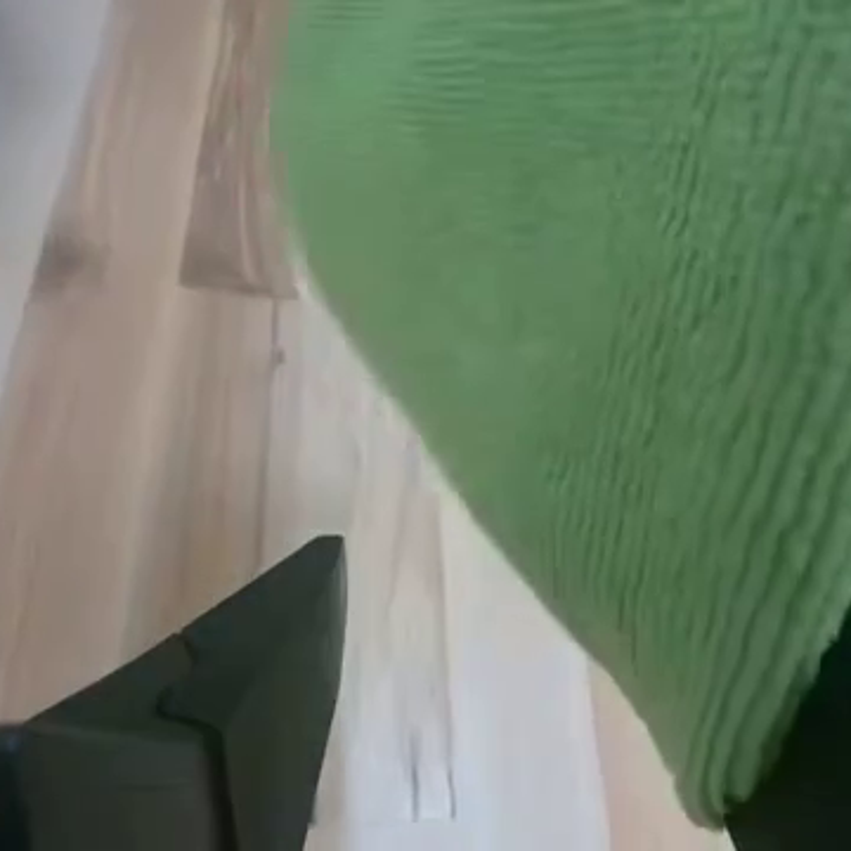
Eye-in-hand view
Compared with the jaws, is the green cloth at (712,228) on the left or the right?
right

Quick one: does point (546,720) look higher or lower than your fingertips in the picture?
lower

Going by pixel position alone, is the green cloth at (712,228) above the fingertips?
yes

